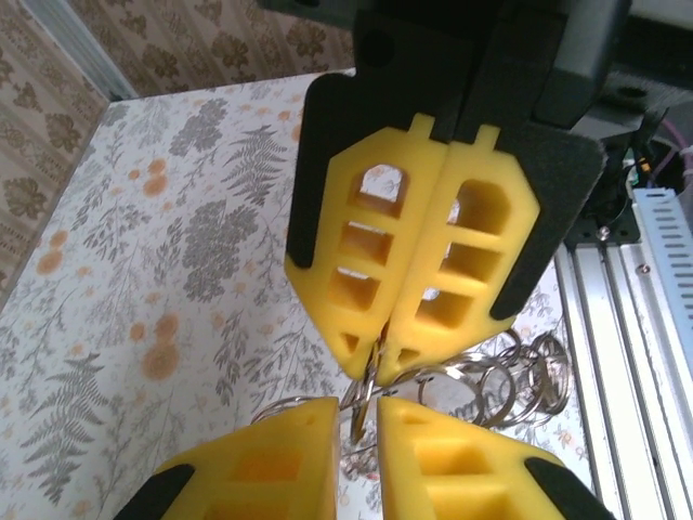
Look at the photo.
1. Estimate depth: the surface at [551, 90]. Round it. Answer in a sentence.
Looking through the camera, the surface at [551, 90] is about 7 cm away.
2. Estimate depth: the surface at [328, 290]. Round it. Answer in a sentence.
Looking through the camera, the surface at [328, 290] is about 9 cm away.
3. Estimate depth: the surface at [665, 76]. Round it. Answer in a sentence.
Looking through the camera, the surface at [665, 76] is about 8 cm away.
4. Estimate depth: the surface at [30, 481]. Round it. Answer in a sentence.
Looking through the camera, the surface at [30, 481] is about 44 cm away.
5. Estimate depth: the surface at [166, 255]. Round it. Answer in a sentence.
Looking through the camera, the surface at [166, 255] is about 56 cm away.
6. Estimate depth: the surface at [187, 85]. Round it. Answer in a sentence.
Looking through the camera, the surface at [187, 85] is about 81 cm away.
